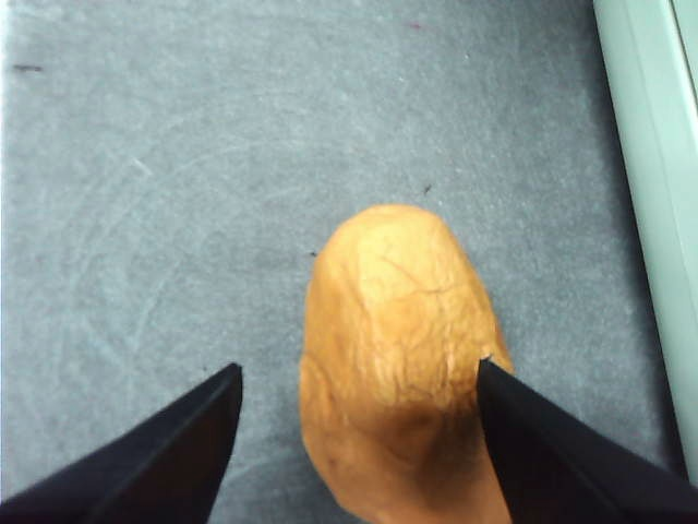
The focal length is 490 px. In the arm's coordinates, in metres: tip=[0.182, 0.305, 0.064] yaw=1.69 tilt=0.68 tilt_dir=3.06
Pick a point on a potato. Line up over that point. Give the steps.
Potato: pixel (393, 329)
Spot straight below the gripper: (361, 378)
Offset right in the picture ≈ 0.005 m
Offset up in the picture ≈ 0.010 m
Picture right, in the arm's axes = (cos(yaw), sin(yaw)) = (cos(1.69), sin(1.69)) = (-0.119, 0.993)
Picture up, in the arm's axes = (-sin(yaw), cos(yaw)) = (-0.993, -0.119)
Move = offset right × picture right + offset up × picture up = 0.005 × (-0.119, 0.993) + 0.010 × (-0.993, -0.119) = (-0.011, 0.004) m
Target = tip + move = (0.182, 0.305) + (-0.011, 0.004) = (0.171, 0.309) m
Length of the move = √((-0.011)² + 0.004²) = 0.012 m
Lined up to begin with (within 0.02 m)? 0.012 < 0.02, so yes
